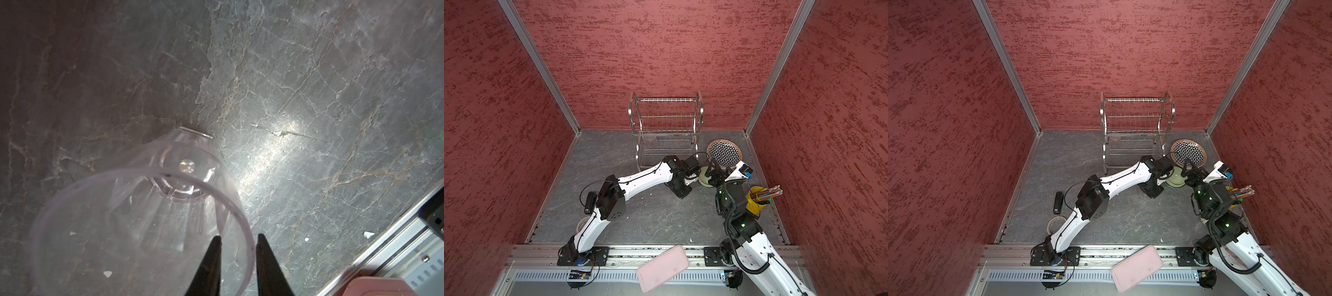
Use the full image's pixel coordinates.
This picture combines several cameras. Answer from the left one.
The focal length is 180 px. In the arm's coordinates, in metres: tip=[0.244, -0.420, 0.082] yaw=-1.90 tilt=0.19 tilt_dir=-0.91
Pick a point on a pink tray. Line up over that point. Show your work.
Pink tray: pixel (382, 289)
Spot straight below the gripper: (229, 180)
Error right in the image ≈ 0.179 m
Error up in the image ≈ -0.137 m
Image right, in the arm's axes = (cos(yaw), sin(yaw)) = (cos(-1.90), sin(-1.90)) = (-0.323, -0.946)
Image up, in the arm's axes = (-sin(yaw), cos(yaw)) = (0.946, -0.323)
Move = error right × image right + error up × image up = 0.179 × (-0.323, -0.946) + (-0.137) × (0.946, -0.323) = (-0.187, -0.125) m
New position = tip + move = (0.244, -0.420) + (-0.187, -0.125) = (0.057, -0.545) m
Length of the move = √((-0.187)² + (-0.125)²) = 0.225 m
Lined up before moving (within 0.02 m)? 0.225 ≥ 0.02, so no
